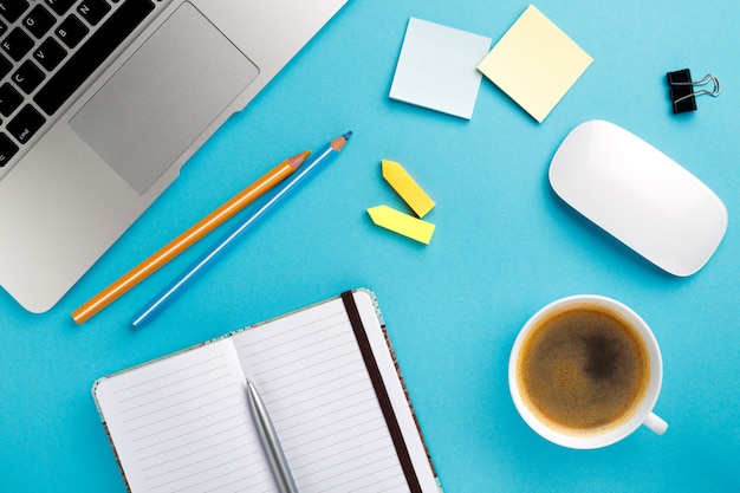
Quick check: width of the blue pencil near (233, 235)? 6 millimetres
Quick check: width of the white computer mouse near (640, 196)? 55 millimetres
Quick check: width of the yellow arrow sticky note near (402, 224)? 12 millimetres
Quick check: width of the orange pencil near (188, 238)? 8 millimetres
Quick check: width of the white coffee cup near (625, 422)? 87 millimetres
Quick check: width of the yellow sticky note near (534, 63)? 56 millimetres
